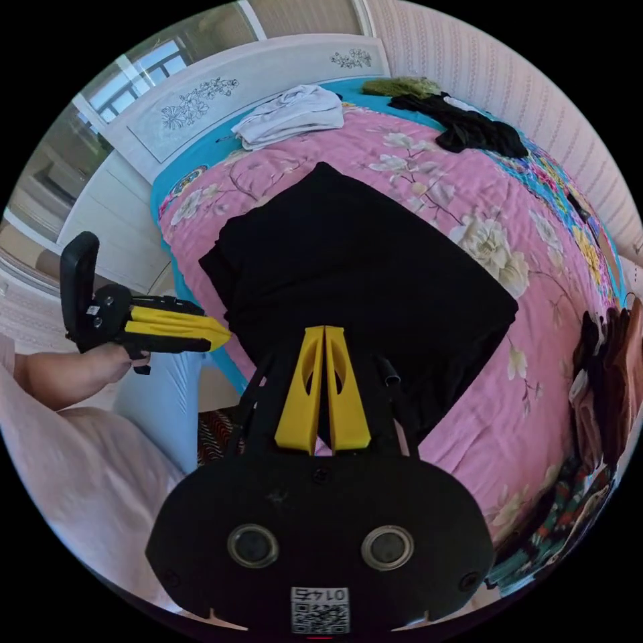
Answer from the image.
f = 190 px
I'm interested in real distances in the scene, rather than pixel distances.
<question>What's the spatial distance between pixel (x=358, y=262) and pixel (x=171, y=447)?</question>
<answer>Approximately 385 mm.</answer>
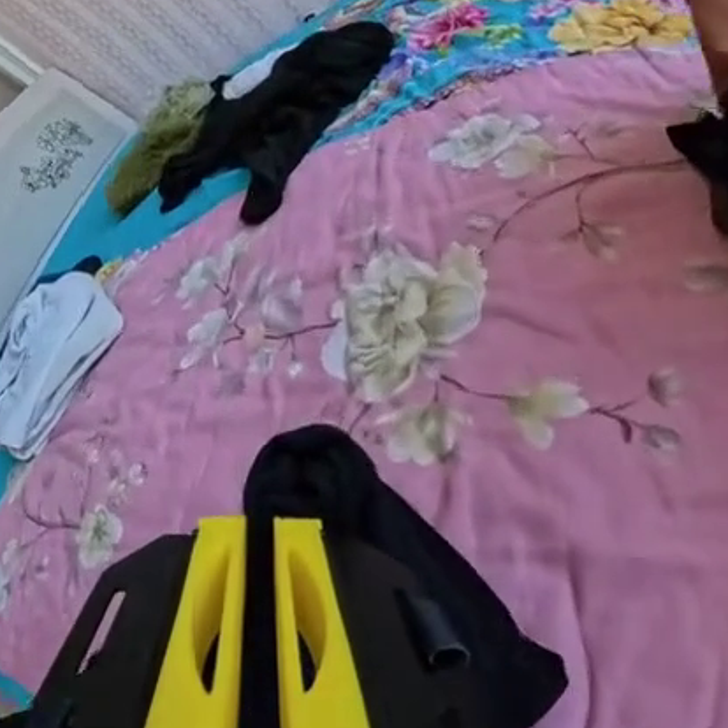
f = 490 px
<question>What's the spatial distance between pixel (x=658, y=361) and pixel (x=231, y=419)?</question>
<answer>Approximately 341 mm.</answer>
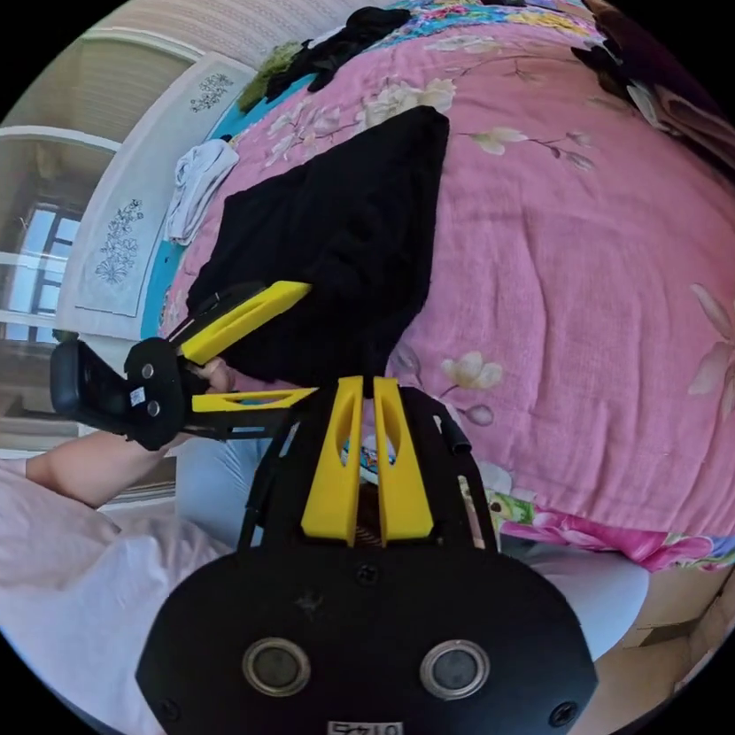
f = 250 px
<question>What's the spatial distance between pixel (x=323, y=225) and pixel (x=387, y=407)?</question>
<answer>Approximately 196 mm.</answer>
